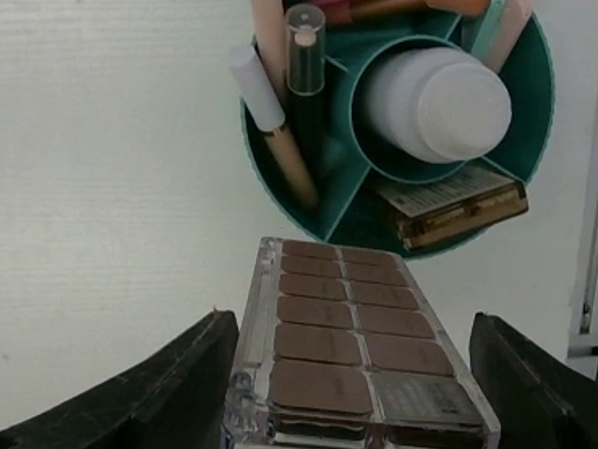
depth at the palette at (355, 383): 12.1 cm.
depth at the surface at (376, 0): 29.5 cm.
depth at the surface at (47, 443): 7.0 cm.
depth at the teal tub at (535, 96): 30.8 cm.
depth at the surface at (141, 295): 39.5 cm.
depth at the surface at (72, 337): 39.7 cm.
